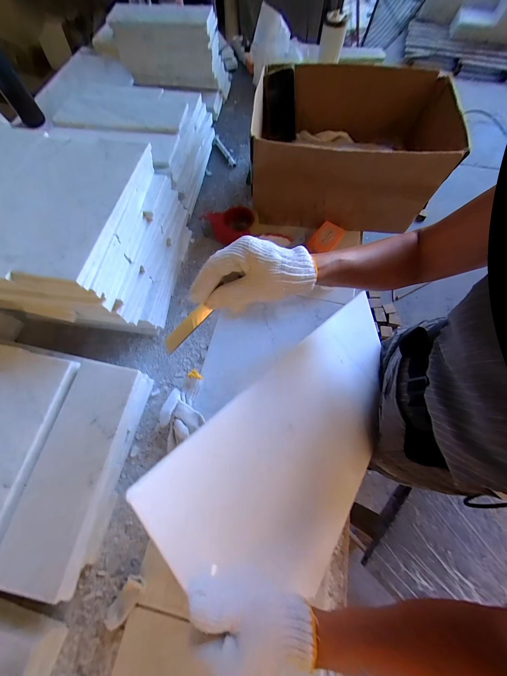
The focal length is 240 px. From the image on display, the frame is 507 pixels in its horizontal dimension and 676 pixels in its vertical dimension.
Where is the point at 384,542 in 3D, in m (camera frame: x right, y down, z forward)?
(0.293, 0.457, 0.543)

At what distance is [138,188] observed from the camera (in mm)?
443

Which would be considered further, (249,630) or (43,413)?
(43,413)

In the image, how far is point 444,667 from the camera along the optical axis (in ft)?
0.733

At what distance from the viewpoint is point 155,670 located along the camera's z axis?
356 mm

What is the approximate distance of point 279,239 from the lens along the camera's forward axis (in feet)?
1.896

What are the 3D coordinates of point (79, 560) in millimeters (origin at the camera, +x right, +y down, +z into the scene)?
(-232, 297, 324)

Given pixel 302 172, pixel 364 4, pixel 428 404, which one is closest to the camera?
pixel 428 404

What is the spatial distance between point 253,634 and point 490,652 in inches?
8.51

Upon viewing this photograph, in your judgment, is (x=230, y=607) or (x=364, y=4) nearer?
(x=230, y=607)

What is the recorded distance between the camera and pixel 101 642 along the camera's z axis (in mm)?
382

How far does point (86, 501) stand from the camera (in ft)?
1.144

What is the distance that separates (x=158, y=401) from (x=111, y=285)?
249 millimetres

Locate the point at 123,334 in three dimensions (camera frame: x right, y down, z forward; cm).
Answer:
(-30.5, -0.9, 56.8)

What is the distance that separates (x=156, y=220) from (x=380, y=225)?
1.756 ft

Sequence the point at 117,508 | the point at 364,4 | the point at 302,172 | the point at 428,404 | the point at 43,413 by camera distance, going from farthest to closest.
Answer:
the point at 364,4 > the point at 302,172 > the point at 117,508 > the point at 43,413 > the point at 428,404

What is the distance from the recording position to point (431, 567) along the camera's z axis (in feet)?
1.749

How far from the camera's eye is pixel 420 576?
0.524m

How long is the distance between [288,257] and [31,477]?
481mm

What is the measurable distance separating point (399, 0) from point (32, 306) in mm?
2711

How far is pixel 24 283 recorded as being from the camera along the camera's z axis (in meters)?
0.363

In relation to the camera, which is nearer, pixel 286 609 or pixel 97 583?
pixel 286 609

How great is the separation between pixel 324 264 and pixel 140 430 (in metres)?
0.461
